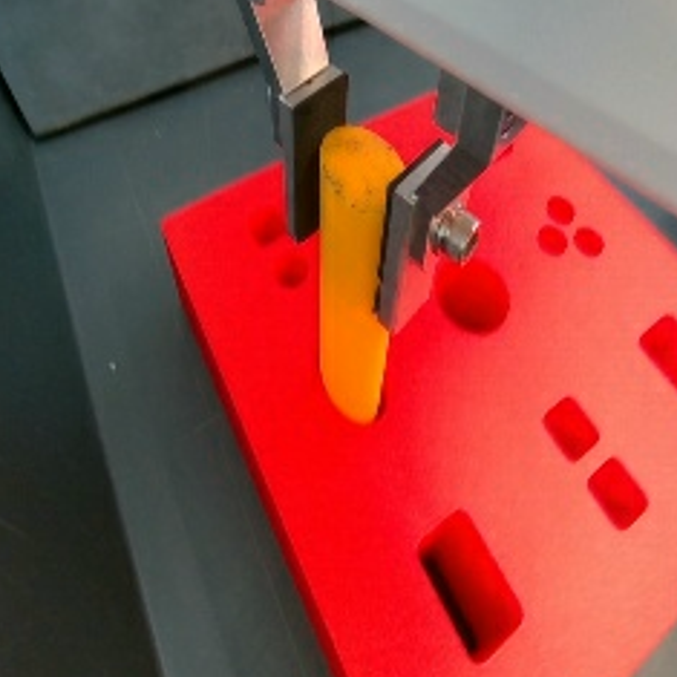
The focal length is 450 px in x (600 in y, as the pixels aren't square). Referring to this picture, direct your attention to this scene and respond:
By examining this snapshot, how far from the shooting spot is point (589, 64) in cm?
6.3

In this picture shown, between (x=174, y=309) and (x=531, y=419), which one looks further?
(x=174, y=309)

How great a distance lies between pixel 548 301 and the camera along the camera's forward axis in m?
0.222

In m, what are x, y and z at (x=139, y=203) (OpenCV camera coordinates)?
(-0.136, -0.069, 0.305)

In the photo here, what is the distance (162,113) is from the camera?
0.347m

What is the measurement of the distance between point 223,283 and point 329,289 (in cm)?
8.4

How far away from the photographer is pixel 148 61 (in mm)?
343

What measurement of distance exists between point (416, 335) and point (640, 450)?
99 mm

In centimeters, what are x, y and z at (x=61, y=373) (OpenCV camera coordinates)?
(-14.1, 1.3, 22.4)

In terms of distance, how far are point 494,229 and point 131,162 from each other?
251mm

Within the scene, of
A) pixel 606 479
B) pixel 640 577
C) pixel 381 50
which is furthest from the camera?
pixel 381 50

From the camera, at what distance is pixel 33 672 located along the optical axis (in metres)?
0.132

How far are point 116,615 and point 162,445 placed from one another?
0.221 feet

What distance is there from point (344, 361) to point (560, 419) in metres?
0.107

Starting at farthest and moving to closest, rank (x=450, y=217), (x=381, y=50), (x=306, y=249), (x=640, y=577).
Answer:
(x=381, y=50) → (x=306, y=249) → (x=640, y=577) → (x=450, y=217)

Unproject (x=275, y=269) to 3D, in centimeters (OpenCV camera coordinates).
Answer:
(-3.1, -2.5, 22.2)

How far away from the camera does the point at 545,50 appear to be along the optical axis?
6.6 centimetres

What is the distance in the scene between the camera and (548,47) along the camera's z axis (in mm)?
65

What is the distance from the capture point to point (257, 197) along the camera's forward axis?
241 mm

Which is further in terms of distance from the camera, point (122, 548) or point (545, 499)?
point (122, 548)

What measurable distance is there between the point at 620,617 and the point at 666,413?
0.249 feet

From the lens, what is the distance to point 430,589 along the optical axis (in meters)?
0.161

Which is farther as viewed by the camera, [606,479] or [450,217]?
[606,479]
